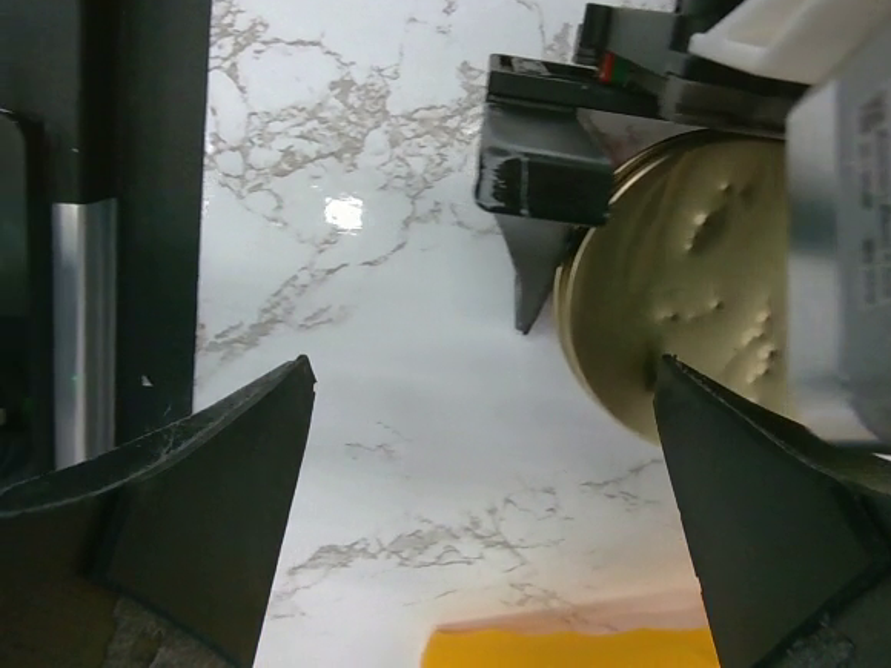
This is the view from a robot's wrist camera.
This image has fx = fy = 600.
Prompt: Is the tool tip left of the round gold lid? Format: JSON
Response: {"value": true}

Prompt: would 0.3 inches of forward travel leave the gripper short of the round gold lid
Format: JSON
Response: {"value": true}

